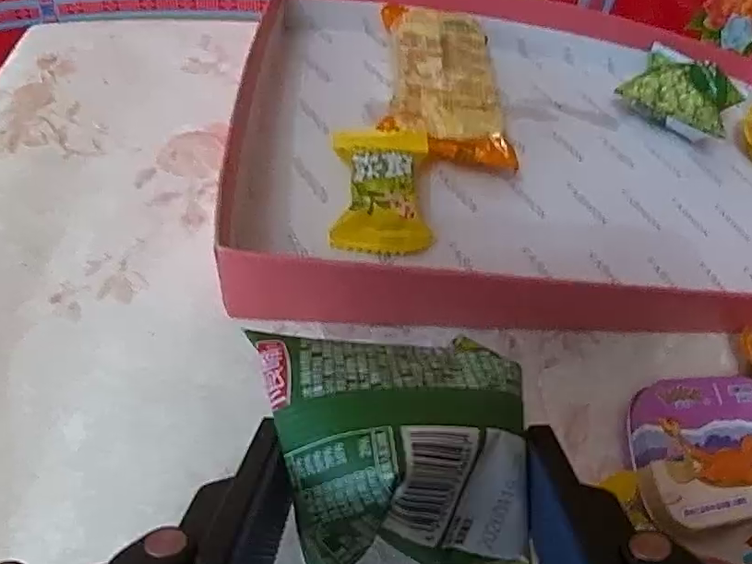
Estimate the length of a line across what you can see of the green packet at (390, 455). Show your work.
True size ≈ 4.6 cm
Edges: (284, 462), (524, 448)
Size in the image = √((524 - 284)² + (462 - 448)²) = 240 px
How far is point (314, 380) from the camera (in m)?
0.107
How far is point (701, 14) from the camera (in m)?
0.258
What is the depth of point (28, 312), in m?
0.151
